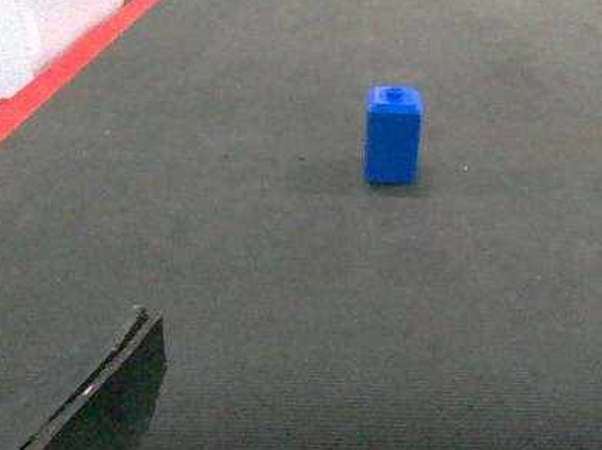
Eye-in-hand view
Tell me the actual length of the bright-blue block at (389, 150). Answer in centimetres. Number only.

8.3

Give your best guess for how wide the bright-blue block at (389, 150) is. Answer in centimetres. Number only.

4.5

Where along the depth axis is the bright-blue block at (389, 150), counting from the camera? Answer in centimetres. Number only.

53.2

